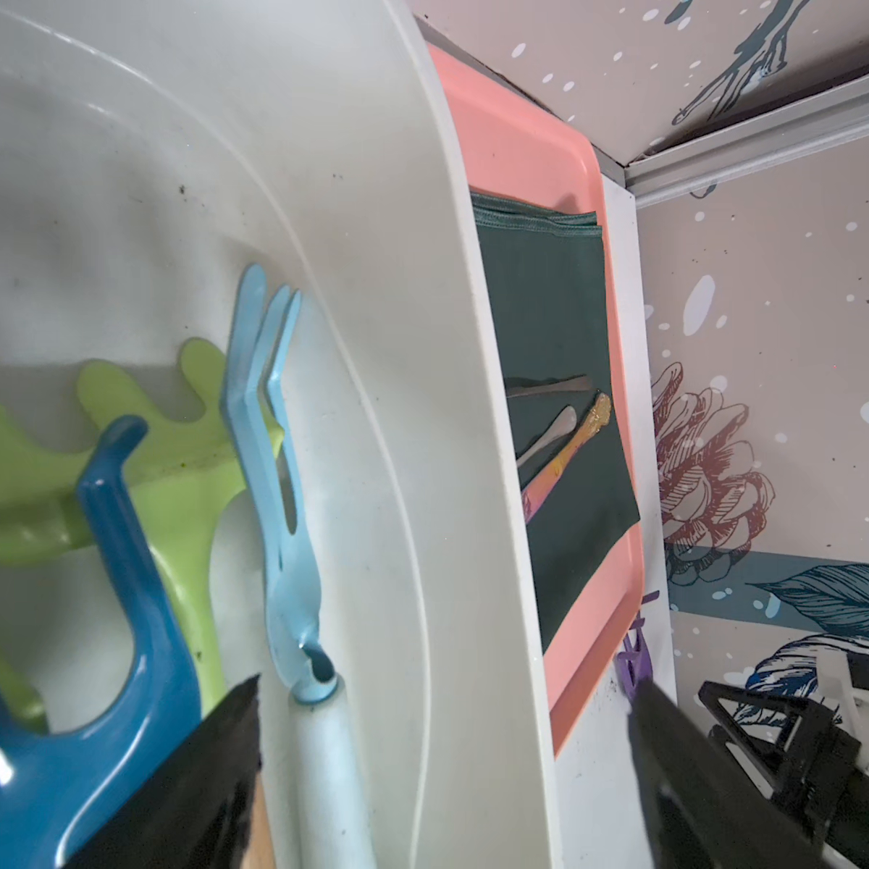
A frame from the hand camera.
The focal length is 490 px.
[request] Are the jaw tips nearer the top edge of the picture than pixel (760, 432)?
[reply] no
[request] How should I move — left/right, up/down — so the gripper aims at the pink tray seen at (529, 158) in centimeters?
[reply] 5.8 cm right / 9.0 cm up
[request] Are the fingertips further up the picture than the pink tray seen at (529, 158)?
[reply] no
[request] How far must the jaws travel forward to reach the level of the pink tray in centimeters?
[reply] 31.6 cm
